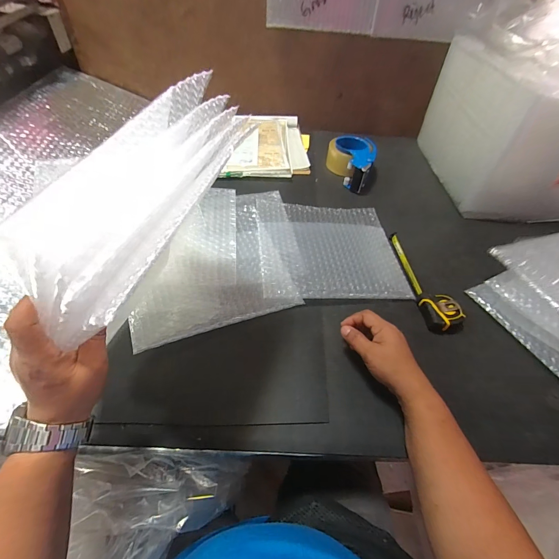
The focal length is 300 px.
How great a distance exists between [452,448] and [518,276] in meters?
0.302

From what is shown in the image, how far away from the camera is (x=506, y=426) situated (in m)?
0.399

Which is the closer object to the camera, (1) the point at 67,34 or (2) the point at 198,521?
(2) the point at 198,521

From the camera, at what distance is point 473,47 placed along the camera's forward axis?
0.607m

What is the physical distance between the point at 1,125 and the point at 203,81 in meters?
0.526

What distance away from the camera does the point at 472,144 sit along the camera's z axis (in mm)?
592

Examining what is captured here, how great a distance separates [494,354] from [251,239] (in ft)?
1.382

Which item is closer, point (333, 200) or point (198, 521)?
point (198, 521)

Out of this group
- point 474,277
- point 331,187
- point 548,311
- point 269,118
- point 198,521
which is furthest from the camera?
point 269,118

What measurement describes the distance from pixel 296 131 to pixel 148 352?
68.1 centimetres

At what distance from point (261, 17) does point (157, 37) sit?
258mm

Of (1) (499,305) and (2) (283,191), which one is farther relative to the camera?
(2) (283,191)

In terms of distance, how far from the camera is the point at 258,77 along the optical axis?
790 mm

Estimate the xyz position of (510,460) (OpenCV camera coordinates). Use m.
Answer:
(0.301, 0.237, 0.391)

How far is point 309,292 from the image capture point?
466mm

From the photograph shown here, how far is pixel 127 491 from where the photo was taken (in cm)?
35.3

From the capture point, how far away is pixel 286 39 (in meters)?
0.724

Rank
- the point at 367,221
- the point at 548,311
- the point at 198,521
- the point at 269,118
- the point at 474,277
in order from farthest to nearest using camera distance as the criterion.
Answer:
1. the point at 269,118
2. the point at 367,221
3. the point at 474,277
4. the point at 548,311
5. the point at 198,521

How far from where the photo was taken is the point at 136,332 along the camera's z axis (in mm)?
407

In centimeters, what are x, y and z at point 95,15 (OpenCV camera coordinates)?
(-42.3, -61.0, 69.2)

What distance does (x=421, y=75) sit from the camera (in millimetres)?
748

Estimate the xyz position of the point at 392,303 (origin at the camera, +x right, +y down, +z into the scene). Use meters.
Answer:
(0.184, 0.040, 0.490)

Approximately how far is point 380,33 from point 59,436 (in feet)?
3.042
